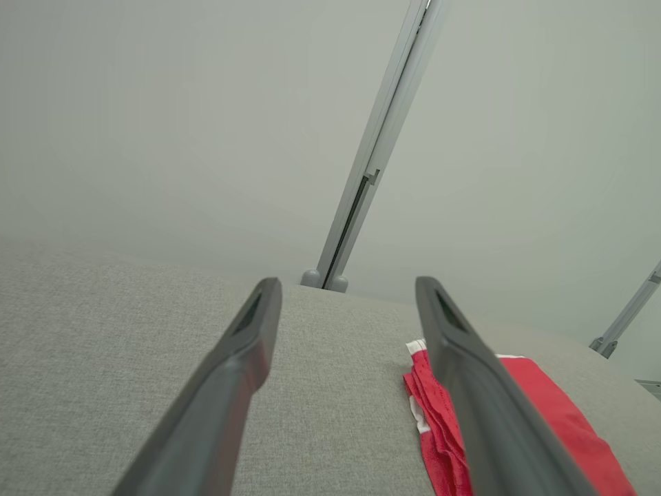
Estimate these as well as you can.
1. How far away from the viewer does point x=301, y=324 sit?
~35.8 centimetres
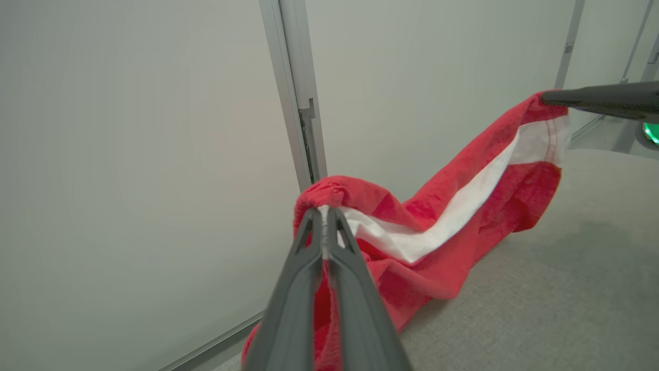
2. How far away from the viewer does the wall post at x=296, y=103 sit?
~41.2 centimetres
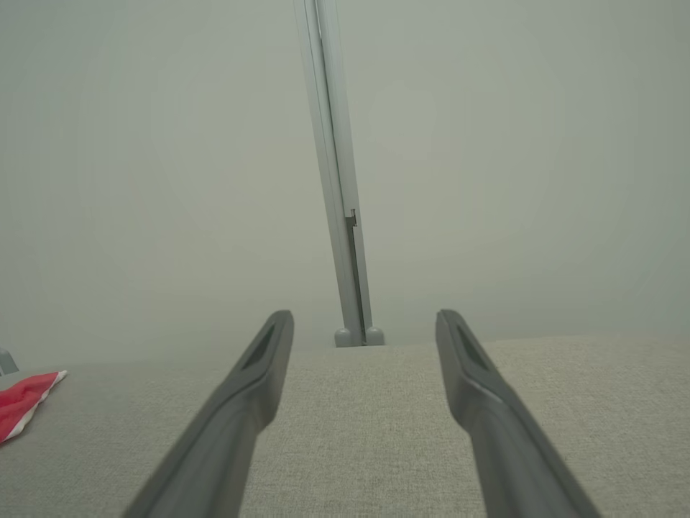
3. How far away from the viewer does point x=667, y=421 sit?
~25.0 centimetres
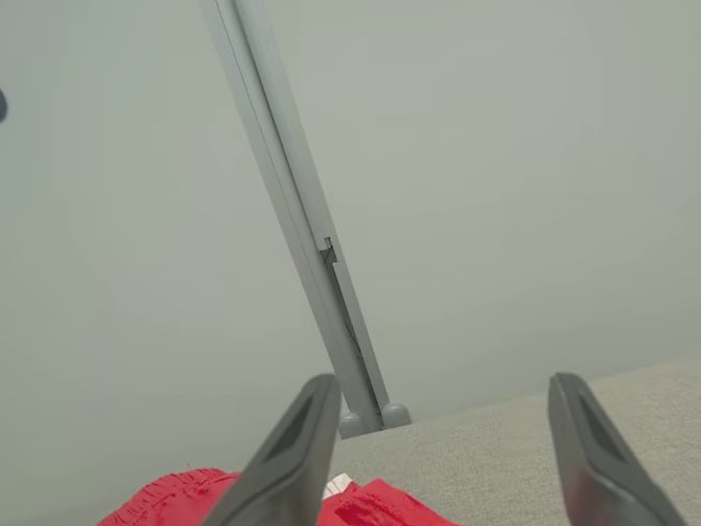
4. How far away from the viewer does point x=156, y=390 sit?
~79.2 centimetres
